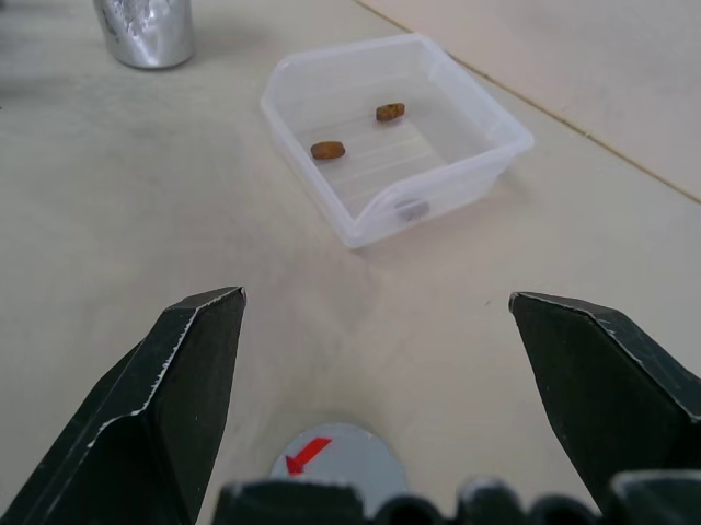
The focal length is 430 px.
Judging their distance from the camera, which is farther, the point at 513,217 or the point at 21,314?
the point at 513,217

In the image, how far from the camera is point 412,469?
15.6cm

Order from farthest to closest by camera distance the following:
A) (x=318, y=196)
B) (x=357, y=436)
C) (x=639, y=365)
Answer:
1. (x=318, y=196)
2. (x=357, y=436)
3. (x=639, y=365)

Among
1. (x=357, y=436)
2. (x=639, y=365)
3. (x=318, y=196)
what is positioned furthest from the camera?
(x=318, y=196)

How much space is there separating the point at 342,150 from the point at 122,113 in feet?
0.417

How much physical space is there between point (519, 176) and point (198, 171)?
192mm

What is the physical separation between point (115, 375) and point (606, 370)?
7.6 cm

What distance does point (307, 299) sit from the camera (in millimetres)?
194

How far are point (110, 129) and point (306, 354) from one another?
0.168 m

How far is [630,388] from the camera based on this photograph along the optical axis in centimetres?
6.4

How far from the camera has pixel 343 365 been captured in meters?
0.178

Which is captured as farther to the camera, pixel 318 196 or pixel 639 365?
pixel 318 196

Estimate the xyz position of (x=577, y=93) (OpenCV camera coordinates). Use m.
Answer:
(0.182, -0.134, 0.336)

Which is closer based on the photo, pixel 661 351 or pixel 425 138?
pixel 661 351

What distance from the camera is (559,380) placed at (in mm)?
82

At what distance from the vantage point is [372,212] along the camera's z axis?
203 millimetres

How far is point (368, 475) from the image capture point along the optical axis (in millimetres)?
153

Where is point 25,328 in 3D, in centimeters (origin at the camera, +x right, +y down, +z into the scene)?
(-12.2, 2.5, 16.2)

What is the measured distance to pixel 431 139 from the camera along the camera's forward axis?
0.909 ft

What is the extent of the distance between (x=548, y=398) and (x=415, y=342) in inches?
4.07

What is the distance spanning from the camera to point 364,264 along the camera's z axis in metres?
0.211

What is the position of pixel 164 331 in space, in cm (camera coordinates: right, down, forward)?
(-2.9, 1.1, 7.0)

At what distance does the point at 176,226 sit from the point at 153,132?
0.071m
